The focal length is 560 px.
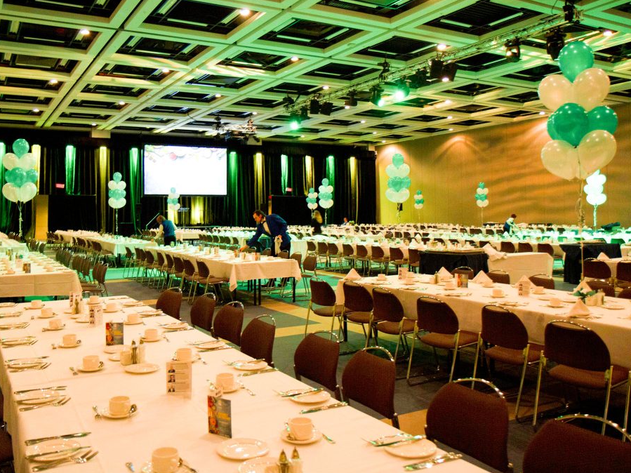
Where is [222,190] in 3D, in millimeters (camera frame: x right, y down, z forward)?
(-4069, -2018, 24283)

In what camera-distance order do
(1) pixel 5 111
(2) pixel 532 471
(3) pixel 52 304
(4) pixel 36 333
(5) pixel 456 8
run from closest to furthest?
(2) pixel 532 471 → (4) pixel 36 333 → (3) pixel 52 304 → (5) pixel 456 8 → (1) pixel 5 111

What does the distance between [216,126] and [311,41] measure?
361 inches

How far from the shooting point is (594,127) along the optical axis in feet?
20.4

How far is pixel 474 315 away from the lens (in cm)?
491

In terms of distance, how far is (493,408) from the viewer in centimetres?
214

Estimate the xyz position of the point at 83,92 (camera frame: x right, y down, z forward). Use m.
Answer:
(-6.52, -4.06, 15.46)

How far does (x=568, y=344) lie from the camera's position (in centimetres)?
362

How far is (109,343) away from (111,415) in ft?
4.08

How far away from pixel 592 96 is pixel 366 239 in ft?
33.7

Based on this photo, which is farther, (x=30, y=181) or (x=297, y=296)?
(x=30, y=181)

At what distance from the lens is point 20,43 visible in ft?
36.1

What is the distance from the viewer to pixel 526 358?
404 centimetres

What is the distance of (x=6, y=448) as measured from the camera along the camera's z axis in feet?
8.39

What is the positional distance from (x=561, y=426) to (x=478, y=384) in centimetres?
306

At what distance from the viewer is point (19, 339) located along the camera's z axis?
3.52m

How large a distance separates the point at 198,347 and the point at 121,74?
12.3 meters

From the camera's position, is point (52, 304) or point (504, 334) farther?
point (52, 304)

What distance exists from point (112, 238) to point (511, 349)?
13.7 metres

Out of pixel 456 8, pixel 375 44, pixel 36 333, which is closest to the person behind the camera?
pixel 36 333

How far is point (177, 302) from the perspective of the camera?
5052mm

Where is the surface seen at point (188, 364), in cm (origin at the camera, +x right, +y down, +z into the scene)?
(-57, 57, 248)

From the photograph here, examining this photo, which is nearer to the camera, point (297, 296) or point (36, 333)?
point (36, 333)
